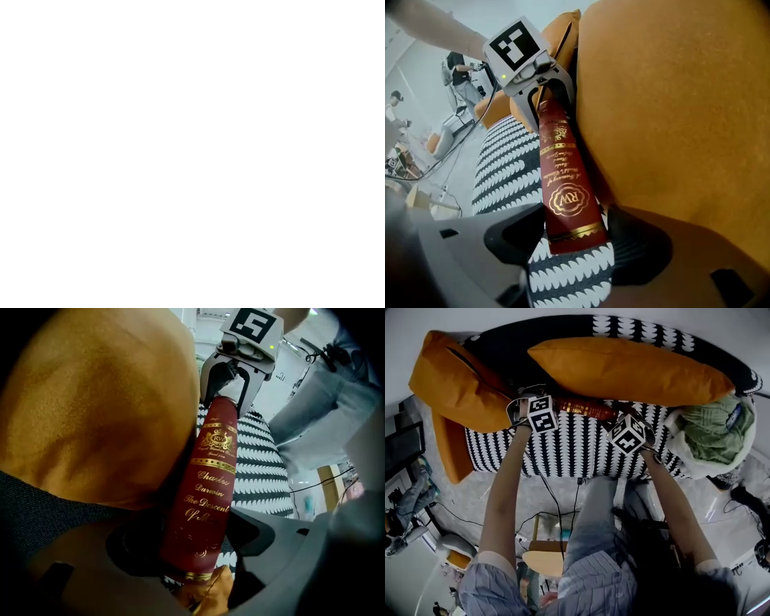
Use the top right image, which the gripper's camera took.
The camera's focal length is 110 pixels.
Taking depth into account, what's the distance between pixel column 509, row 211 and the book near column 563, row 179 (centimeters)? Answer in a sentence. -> A string stretched from pixel column 509, row 211 to the book near column 563, row 179 would measure 5.1 cm.
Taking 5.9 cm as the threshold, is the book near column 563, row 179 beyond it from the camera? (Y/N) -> Y.
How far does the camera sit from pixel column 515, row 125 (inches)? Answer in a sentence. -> In this image, the depth of pixel column 515, row 125 is roughly 21.2 in.
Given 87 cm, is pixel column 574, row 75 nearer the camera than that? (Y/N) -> Y.
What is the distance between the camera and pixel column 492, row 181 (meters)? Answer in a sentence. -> Pixel column 492, row 181 sits 0.321 m from the camera.
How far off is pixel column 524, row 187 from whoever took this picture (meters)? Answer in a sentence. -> Pixel column 524, row 187 is at a depth of 0.294 m.
